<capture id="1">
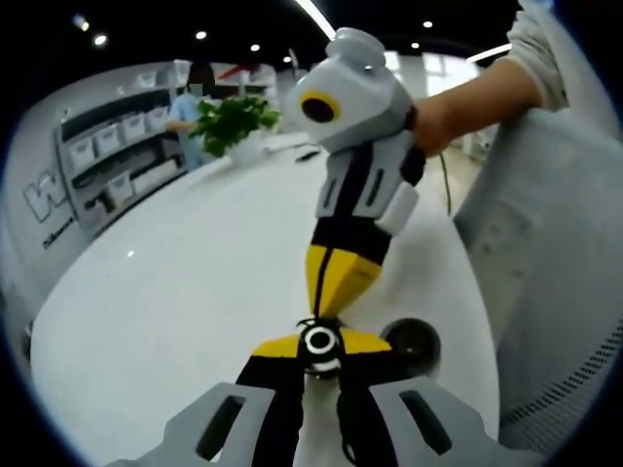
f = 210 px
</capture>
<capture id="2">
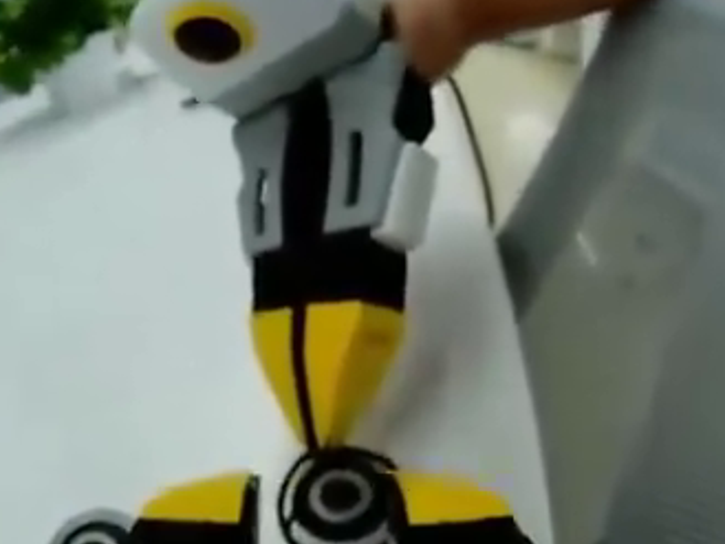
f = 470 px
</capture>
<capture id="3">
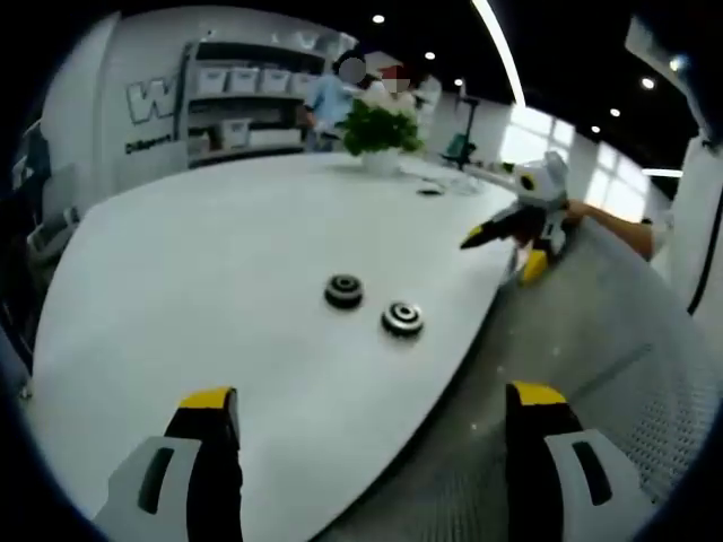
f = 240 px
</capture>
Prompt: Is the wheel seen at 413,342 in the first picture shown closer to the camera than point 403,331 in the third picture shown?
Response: Yep.

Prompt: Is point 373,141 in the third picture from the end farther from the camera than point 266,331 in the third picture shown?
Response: Nope.

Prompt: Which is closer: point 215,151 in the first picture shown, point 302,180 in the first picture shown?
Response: Point 302,180 in the first picture shown.

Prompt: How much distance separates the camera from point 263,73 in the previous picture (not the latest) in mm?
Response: Roughly 148mm.

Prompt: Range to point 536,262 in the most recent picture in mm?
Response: Roughly 246mm.

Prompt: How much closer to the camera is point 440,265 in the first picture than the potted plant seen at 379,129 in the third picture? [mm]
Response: 604mm.

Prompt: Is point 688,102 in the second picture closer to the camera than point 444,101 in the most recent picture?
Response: Yep.

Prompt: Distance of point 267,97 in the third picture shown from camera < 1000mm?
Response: Nope.

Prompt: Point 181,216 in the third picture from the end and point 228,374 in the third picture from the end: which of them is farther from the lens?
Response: Point 181,216 in the third picture from the end.

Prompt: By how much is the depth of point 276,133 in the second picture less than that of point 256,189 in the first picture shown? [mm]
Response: 282mm.

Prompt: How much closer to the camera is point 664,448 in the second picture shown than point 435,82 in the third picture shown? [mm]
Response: 3017mm.

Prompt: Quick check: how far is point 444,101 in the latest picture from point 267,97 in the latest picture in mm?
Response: Roughly 3894mm.

